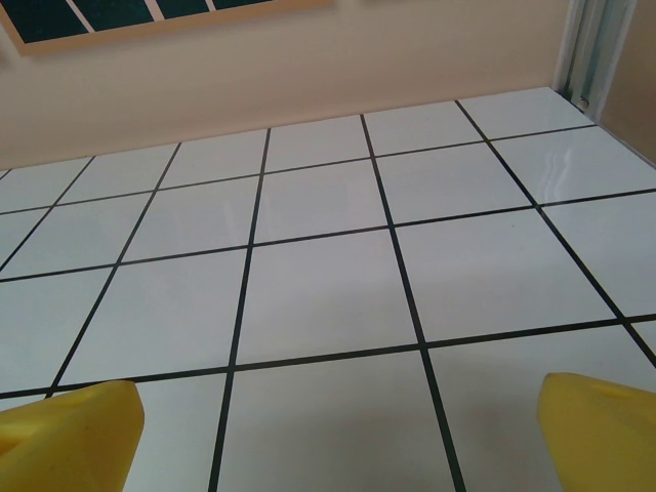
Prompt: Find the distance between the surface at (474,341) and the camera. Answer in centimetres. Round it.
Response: 20 centimetres

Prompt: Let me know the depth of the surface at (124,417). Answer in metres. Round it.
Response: 0.09 metres

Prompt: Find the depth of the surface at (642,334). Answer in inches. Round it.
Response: 8 inches

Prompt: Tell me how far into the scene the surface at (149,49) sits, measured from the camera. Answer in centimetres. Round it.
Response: 42 centimetres

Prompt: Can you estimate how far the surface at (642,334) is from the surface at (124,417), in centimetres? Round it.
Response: 22 centimetres

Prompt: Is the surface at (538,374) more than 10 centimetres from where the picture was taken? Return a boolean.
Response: true

